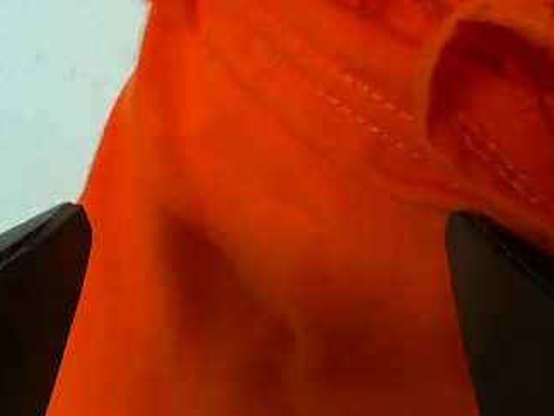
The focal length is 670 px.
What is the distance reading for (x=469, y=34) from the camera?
0.140 meters

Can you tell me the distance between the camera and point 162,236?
18.4 centimetres

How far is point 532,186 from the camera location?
140 mm

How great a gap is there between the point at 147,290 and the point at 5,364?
79 millimetres

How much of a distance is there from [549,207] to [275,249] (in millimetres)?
65

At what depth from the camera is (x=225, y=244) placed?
17.5 cm

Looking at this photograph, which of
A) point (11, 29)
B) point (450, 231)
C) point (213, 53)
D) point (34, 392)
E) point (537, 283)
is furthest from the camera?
point (11, 29)

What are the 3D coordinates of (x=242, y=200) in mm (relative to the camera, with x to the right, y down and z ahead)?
(-9, -2, 171)

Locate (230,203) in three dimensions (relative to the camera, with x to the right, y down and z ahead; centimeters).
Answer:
(-1.2, -0.1, 17.2)

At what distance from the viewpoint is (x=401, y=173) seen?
153 mm

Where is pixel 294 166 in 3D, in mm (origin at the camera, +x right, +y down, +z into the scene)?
(4, -11, 166)

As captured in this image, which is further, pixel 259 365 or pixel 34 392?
pixel 259 365

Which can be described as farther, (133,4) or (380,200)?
(133,4)

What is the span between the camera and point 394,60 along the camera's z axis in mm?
149

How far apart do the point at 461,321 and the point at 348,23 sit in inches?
2.83

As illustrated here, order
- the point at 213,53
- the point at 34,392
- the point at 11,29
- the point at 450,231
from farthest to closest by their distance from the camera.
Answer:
the point at 11,29 > the point at 213,53 > the point at 450,231 > the point at 34,392

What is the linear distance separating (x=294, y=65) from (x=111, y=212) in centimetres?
7.3

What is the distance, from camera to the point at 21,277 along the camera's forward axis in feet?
0.381

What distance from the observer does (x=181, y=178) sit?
0.178 metres

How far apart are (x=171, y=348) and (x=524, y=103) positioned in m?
0.113

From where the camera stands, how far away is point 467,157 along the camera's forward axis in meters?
0.143

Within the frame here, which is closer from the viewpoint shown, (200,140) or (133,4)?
(200,140)

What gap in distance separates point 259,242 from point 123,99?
0.206ft
